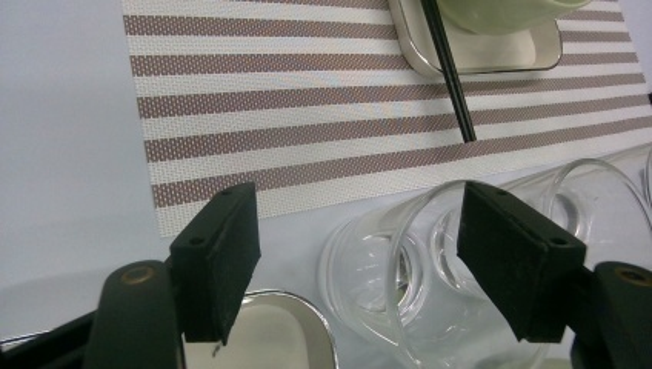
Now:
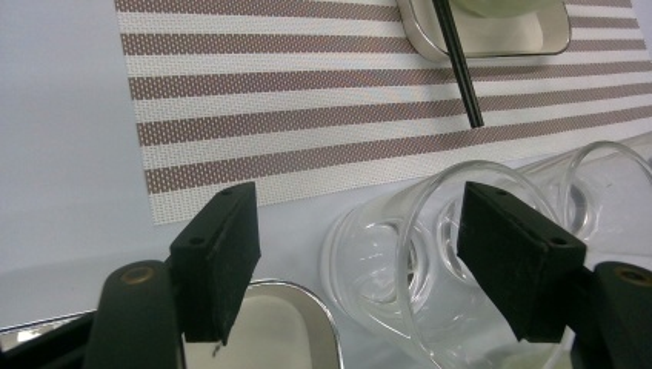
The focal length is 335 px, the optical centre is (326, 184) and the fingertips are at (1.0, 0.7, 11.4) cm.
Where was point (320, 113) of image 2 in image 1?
[318, 128]
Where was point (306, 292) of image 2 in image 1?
[303, 302]
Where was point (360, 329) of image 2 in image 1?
[356, 337]
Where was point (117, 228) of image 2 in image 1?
[125, 240]
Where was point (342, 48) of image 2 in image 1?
[339, 66]
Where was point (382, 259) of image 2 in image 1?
[378, 269]
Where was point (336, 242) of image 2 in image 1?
[333, 253]
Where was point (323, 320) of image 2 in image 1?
[320, 328]
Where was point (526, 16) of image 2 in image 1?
[519, 33]
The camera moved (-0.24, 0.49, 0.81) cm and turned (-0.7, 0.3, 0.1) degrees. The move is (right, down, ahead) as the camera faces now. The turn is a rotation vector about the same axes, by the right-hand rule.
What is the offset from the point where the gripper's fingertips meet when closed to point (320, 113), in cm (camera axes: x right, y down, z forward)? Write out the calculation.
Same point in image 1: (318, 128)
Lens distortion: small
Without the rotation = (318, 128) rotated by (0.7, -0.3, -0.1) degrees = (316, 124)
Disparity in y = 124 - 113 = 11 px
Pixels from centre = 124 - 184 = -60 px
Depth = (focal length · move down - pixels from centre · move ahead) / disparity = (335 · 0.49 - (-60) · 0.81) / 11 = (164.15 - (-48.6)) / 11 = 212.75 / 11 = 19.3 cm
Right of the camera = (x - centre x) · depth / focal length = (320 - 326) · 19.3 / 335 = -0.3 cm
Down from the camera = (y - centre y) · depth / focal length = (113 - 184) · 19.3 / 335 = -4.1 cm
Offset = (right, down, depth) - fingertips = (-0.3, -4.1, 19.3) - (1.0, 0.7, 11.4) = (-1.3, -4.8, 7.9) cm
Between the fingers? no
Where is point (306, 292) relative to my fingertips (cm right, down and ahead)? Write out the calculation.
Same point in image 1: (303, 302)
Lens distortion: small
Without the rotation = (303, 302) rotated by (0.7, -0.3, -0.1) degrees = (302, 298)
Disparity in y = 298 - 292 = 6 px, too small to triangulate
Depth by eye ≈ 14.2 cm
Right of the camera = (x - centre x) · depth / focal length = (306 - 326) · 14.2 / 335 = -0.8 cm
Down from the camera = (y - centre y) · depth / focal length = (292 - 184) · 14.2 / 335 = 4.6 cm
Offset = (right, down, depth) - fingertips = (-0.8, 4.6, 14.2) - (1.0, 0.7, 11.4) = (-1.8, 3.9, 2.8) cm
Between the fingers? no
